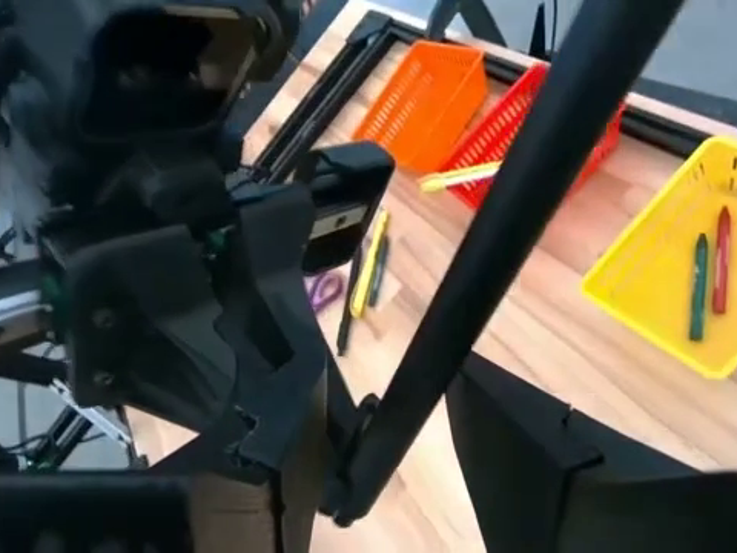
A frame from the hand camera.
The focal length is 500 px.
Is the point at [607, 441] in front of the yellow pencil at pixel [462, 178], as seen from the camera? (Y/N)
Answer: Y.
